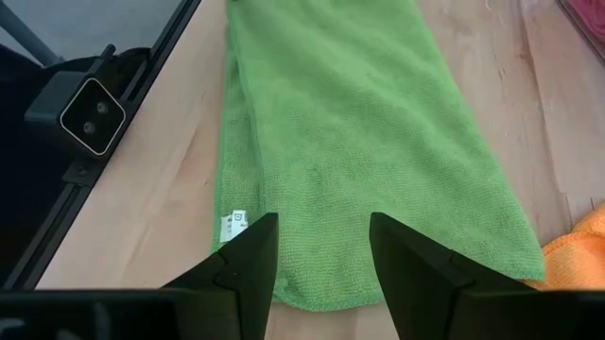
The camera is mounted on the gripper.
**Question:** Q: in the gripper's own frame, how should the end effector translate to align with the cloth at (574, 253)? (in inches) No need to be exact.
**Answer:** 6 right, then 2 down

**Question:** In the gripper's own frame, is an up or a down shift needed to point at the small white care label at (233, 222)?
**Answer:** down

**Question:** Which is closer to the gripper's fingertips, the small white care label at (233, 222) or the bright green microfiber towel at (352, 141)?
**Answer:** small white care label

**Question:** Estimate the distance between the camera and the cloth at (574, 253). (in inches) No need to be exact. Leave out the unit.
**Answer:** 7

